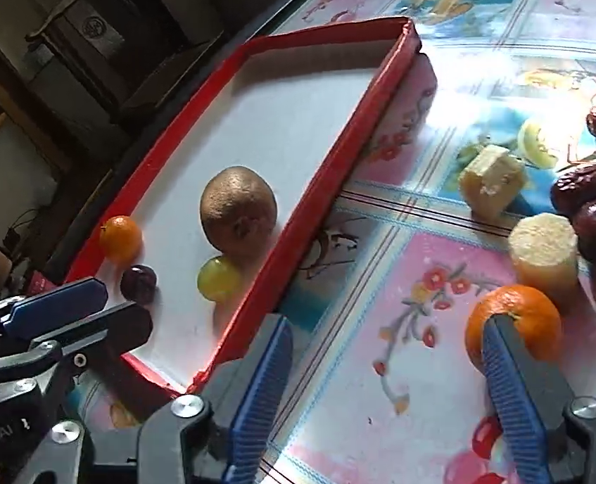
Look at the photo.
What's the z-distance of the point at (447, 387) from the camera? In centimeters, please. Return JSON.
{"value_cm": 16.1}
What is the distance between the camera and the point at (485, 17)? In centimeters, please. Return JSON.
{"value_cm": 28.8}
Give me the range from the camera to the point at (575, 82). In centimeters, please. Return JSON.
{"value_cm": 20.6}
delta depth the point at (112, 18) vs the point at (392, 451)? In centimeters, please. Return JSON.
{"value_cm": 134.2}
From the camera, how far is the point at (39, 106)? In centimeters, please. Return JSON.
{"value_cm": 169.8}
